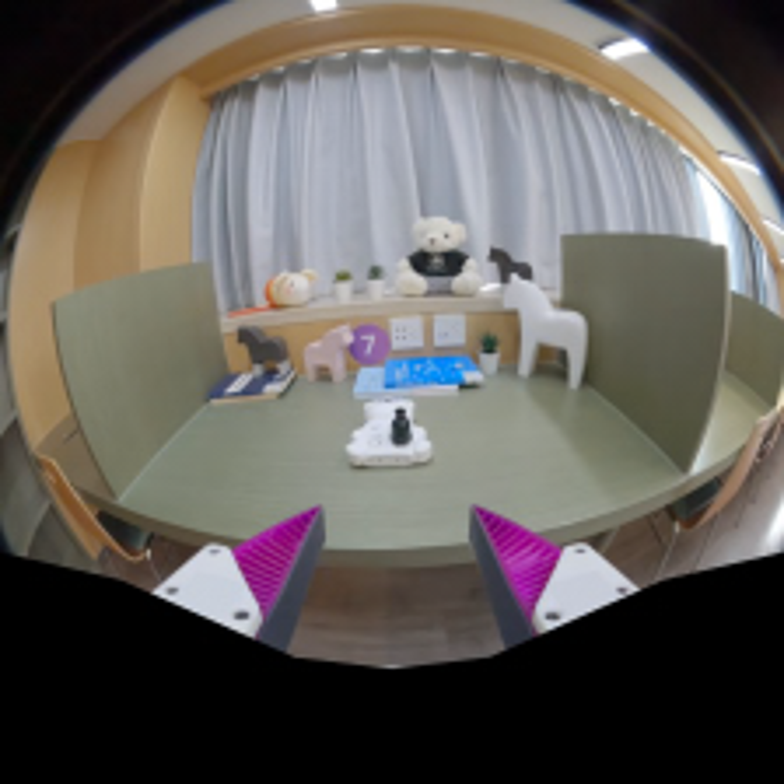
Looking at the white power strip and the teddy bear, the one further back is the teddy bear.
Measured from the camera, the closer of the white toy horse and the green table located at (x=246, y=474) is the green table.
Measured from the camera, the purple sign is 84.5 cm away.
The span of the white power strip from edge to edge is 11.9 cm.
